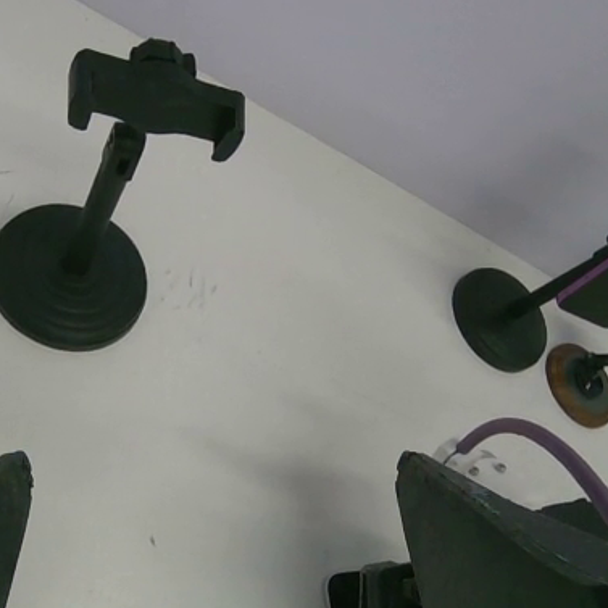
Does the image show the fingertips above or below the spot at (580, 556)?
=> The fingertips appear above the spot at (580, 556) in the image.
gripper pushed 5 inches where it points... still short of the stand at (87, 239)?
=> yes
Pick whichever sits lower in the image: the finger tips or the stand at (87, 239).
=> The finger tips are lower in the image.
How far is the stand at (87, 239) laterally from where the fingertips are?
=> Roughly 3.3 inches to the left.
